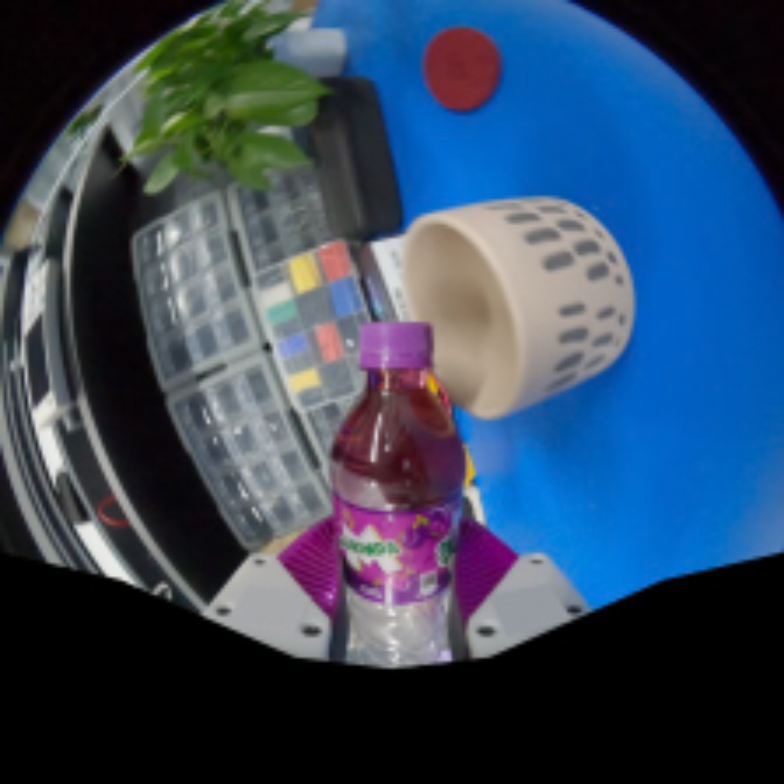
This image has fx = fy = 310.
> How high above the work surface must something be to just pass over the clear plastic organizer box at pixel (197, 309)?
around 36.0 cm
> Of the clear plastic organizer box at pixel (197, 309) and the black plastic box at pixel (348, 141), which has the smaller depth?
the black plastic box
